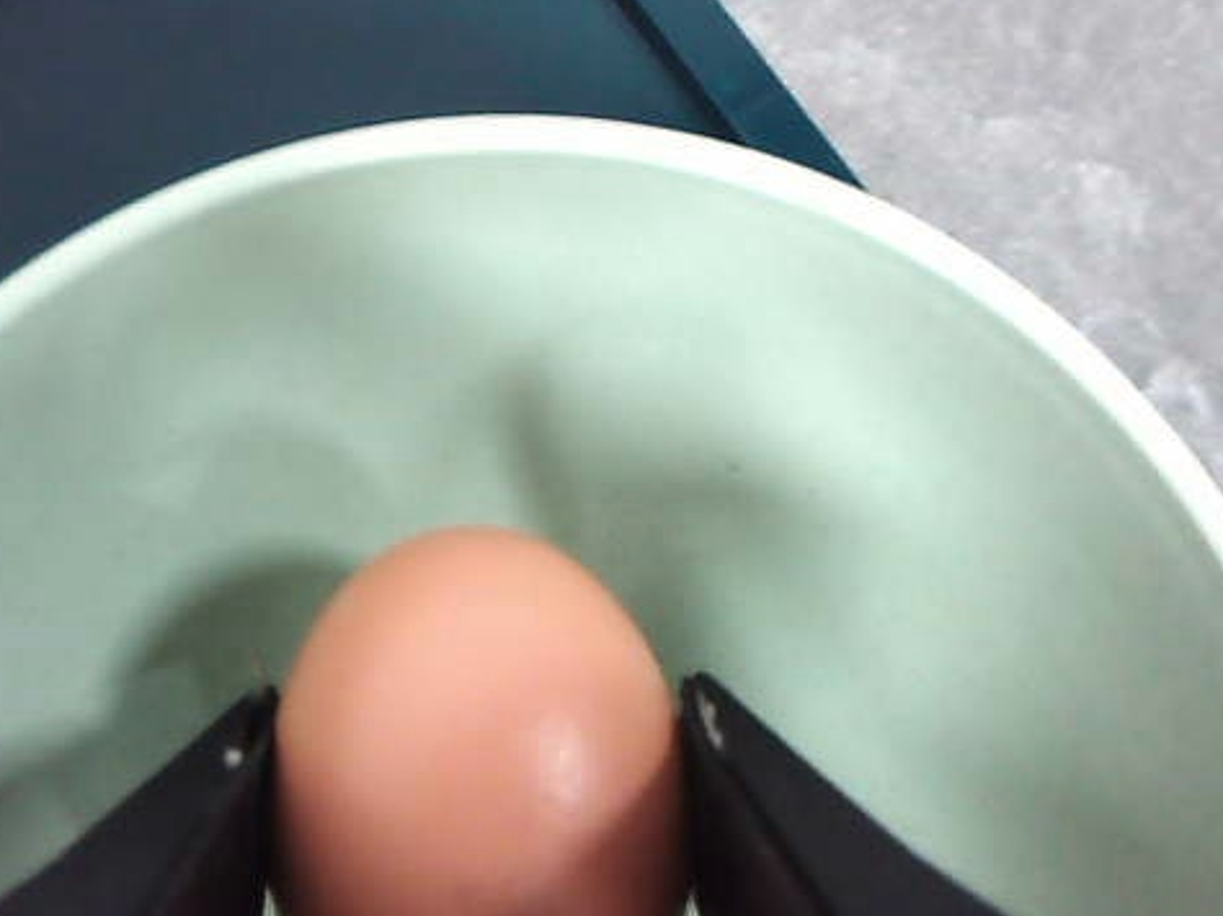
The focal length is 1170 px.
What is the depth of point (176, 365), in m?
0.113
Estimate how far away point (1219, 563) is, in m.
0.093
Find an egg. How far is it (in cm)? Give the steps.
Position in the image: (483, 790)
Opposite edges: (277, 793), (682, 793)
Size in the image = 682 - 277 = 405 px
Physical size ≈ 3.7 cm
Depth = focal length × physical size / size in the image = 1170 × 3.7 / 405 = 10.7 cm
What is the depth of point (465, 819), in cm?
9.8
